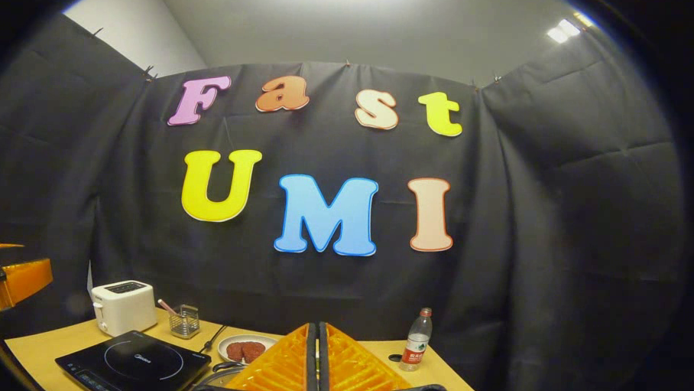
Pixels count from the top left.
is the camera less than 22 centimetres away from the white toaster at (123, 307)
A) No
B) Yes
A
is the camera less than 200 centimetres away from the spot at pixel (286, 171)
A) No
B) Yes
B
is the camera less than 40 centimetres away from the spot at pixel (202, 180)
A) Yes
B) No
B
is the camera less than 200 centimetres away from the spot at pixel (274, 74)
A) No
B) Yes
B
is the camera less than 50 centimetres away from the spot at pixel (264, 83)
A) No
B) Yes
A
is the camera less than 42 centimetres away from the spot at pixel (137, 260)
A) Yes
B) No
B
